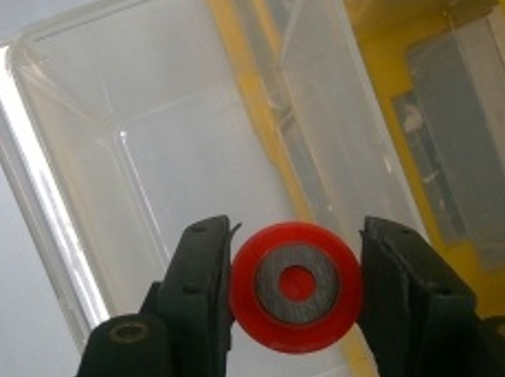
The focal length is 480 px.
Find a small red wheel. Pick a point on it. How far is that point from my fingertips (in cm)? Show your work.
Where the fingertips would meet: pixel (296, 273), depth: about 11.2 cm
Small red wheel: pixel (295, 277), depth: about 9.1 cm
Ahead = object depth - fingertip depth = 9.1 - 11.2 = -2.1 cm
Right of the fingertips: about -0.2 cm
Down from the fingertips: about 0.0 cm
Distance = sqrt(ahead^2 + right^2 + down^2) = sqrt((-2.1)^2 + (-0.2)^2 + 0.0^2) = 2.1 cm
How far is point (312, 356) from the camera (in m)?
0.399
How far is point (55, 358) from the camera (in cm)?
37.8
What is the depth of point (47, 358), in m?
0.377
